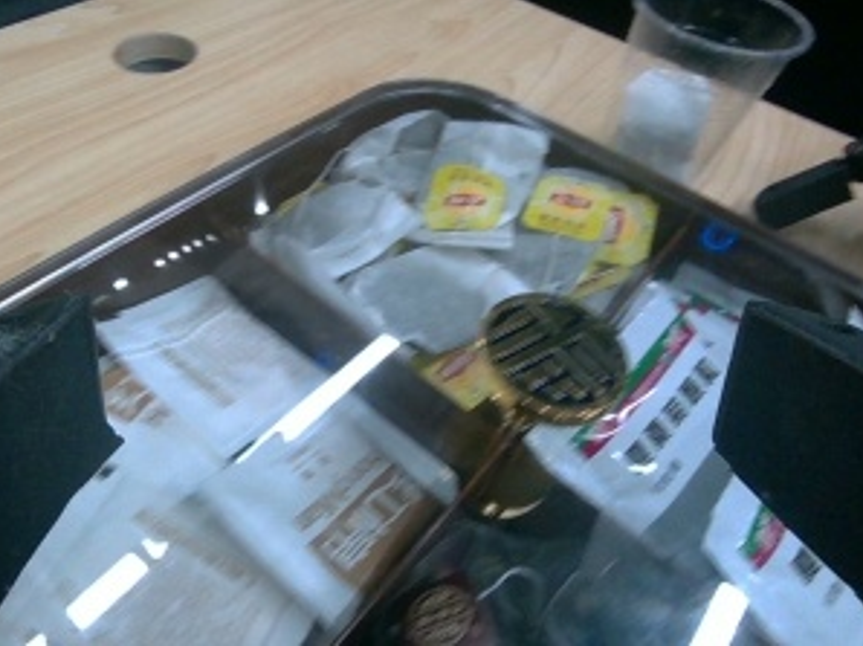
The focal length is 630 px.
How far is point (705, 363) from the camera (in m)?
0.180
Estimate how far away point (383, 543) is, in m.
0.162
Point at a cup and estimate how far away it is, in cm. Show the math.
Position in the image: (690, 114)
Endpoints: (634, 15), (743, 111)
Apparent size = sqrt((743 - 634)^2 + (111 - 15)^2) = 145 px
Actual size: about 6.1 cm
Distance = focal length * actual size / apparent size = 630 * 6.1 / 145 = 26.5 cm
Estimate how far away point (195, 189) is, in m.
0.205
